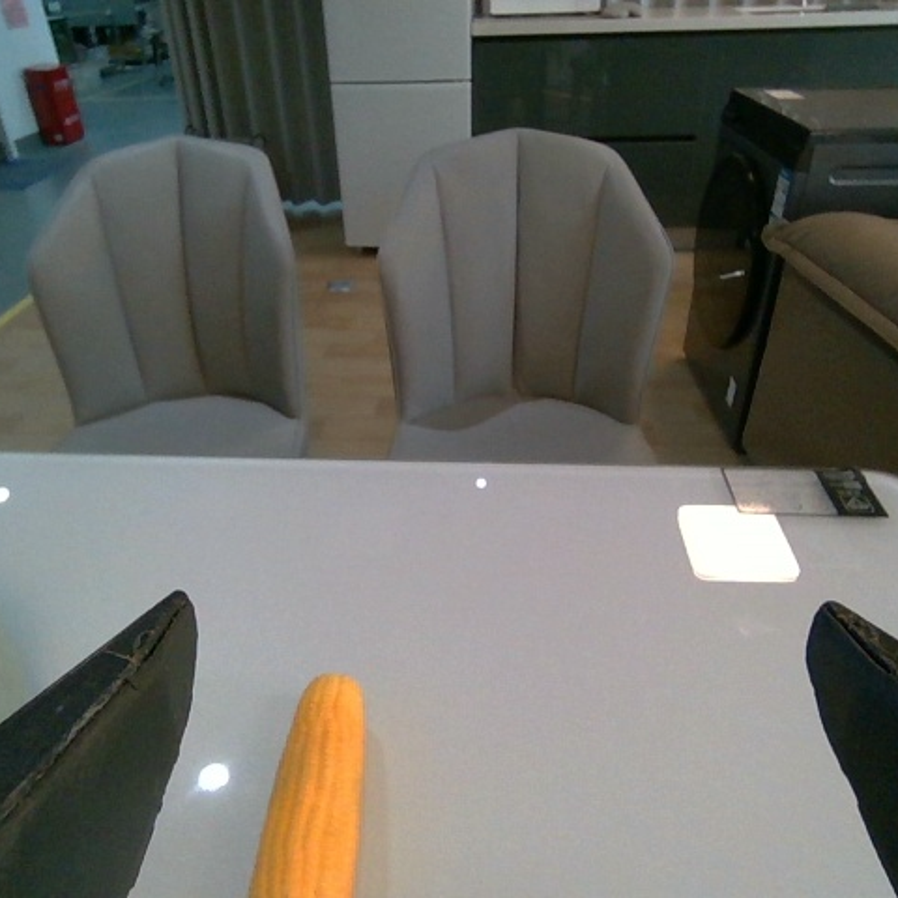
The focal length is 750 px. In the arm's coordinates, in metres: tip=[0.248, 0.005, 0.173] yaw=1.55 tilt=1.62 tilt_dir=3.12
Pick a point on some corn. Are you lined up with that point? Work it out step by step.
Corn: pixel (313, 796)
Spot straight below the gripper: below the image
Error right in the image ~ -0.082 m
Error up in the image ~ 0.183 m
Image right, in the arm's axes = (cos(yaw), sin(yaw)) = (cos(1.55), sin(1.55)) = (0.021, 1.000)
Image up, in the arm's axes = (-sin(yaw), cos(yaw)) = (-1.000, 0.021)
Move = error right * image right + error up * image up = -0.082 * (0.021, 1.000) + 0.183 * (-1.000, 0.021) = (-0.185, -0.078) m
Target = tip + move = (0.248, 0.005) + (-0.185, -0.078) = (0.063, -0.073) m
Distance to move = sqrt((-0.185)**2 + (-0.078)**2) = 0.201 m
Lined up (within 0.02 m)? 0.201 >= 0.02, so no
